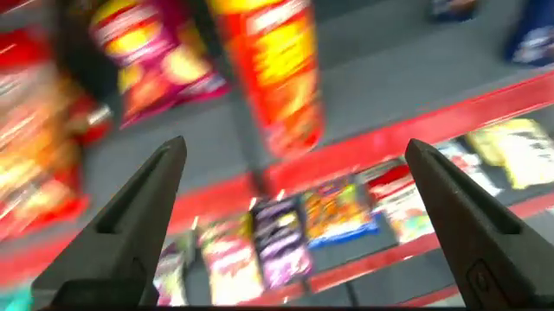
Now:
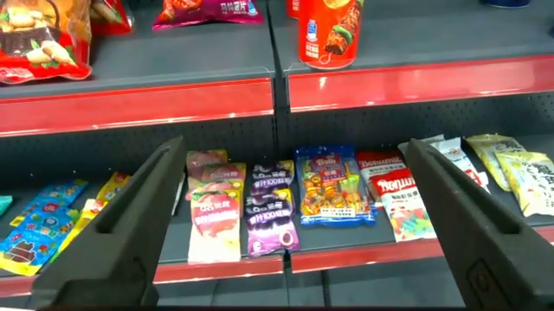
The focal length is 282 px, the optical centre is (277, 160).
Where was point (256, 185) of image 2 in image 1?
[260, 216]
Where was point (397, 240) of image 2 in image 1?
[400, 242]
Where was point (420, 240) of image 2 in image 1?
[421, 237]
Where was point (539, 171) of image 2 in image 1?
[526, 139]
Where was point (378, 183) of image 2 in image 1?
[375, 188]
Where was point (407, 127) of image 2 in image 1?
hidden
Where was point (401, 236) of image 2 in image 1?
[403, 237]
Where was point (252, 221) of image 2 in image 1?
[265, 253]
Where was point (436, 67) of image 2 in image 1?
[396, 131]
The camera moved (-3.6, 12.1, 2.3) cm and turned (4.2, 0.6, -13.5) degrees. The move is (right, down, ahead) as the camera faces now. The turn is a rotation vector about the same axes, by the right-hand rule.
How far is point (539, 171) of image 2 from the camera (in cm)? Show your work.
Match in image 1: (526, 139)
Lens distortion: small
Without the rotation = (526, 139) rotated by (-4.2, -0.6, 13.5) degrees = (518, 218)
Disparity in y = 218 − 171 = 47 px
Pixels from centre = 218 − 160 = 58 px
Depth = (focal length × move down − pixels from centre × move ahead) ÷ disparity = (282 × 12.1 − 58 × 2.3) ÷ 47 = (3412.2 − 133.4) ÷ 47 = 3278.8 ÷ 47 = 69.8 cm
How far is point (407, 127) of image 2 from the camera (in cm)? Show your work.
Match in image 1: hidden, so can't triangulate
Depth by eye ≈ 77.0 cm
